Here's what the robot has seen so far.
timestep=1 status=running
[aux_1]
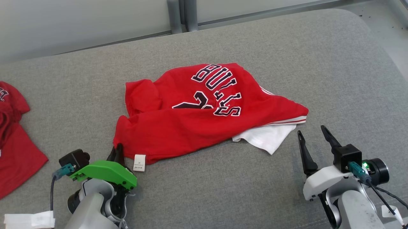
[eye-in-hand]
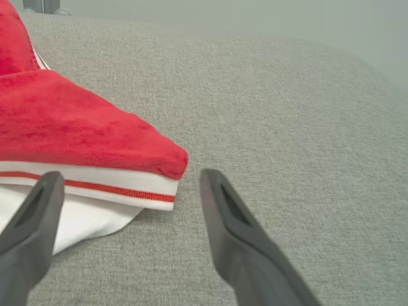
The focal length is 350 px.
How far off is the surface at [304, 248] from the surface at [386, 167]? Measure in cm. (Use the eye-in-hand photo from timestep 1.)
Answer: 11.7 centimetres
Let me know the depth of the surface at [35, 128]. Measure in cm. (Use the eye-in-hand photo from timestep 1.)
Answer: 15.4 centimetres
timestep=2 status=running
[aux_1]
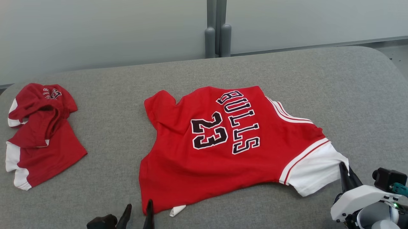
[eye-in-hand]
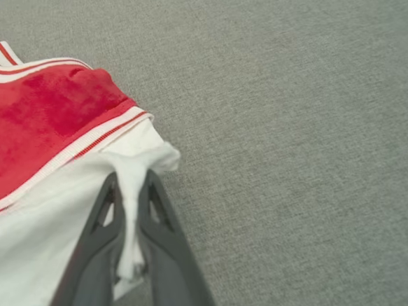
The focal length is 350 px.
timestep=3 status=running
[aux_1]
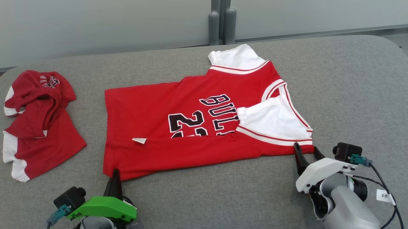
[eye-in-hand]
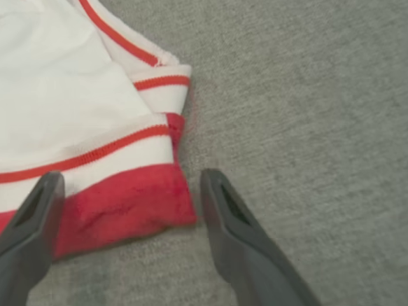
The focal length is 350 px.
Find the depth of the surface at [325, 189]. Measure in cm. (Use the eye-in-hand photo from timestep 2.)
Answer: 17.7 centimetres
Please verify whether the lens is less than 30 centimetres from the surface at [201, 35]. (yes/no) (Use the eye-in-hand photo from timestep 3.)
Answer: yes
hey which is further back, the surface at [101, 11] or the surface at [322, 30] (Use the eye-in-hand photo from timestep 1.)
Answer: the surface at [322, 30]
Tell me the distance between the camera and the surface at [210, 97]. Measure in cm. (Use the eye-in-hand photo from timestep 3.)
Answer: 12.5 centimetres
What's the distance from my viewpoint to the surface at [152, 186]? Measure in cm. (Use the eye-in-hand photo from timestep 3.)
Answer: 10.2 centimetres
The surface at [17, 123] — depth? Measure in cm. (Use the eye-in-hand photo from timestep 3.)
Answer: 12.4 centimetres
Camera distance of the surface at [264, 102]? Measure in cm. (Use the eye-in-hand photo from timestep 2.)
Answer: 20.8 centimetres
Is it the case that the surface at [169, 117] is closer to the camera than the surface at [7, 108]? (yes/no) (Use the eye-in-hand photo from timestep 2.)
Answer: no
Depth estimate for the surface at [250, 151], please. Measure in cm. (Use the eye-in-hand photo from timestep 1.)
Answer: 24.3 centimetres
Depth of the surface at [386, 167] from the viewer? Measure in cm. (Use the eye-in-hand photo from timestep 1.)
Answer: 27.8 centimetres
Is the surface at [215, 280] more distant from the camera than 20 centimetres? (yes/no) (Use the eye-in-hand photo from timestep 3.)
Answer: no
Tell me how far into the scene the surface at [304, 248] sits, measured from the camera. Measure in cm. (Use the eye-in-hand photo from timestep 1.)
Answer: 19.8 centimetres
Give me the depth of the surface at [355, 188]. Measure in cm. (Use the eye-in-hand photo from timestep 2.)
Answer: 17.8 centimetres
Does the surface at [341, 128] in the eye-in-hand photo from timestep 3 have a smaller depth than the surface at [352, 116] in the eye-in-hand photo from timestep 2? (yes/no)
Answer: yes
